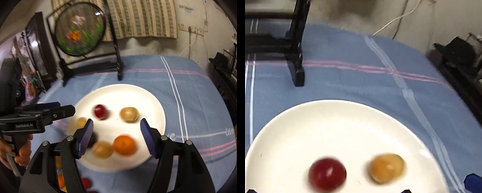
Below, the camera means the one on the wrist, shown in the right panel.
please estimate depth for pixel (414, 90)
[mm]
453 mm.

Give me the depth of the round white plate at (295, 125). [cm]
24.2 cm.

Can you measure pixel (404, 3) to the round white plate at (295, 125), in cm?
107.1 cm.

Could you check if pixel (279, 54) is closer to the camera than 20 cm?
No.

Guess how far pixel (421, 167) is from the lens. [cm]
27.6 cm.

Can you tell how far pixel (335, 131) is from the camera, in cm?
27.3 cm.

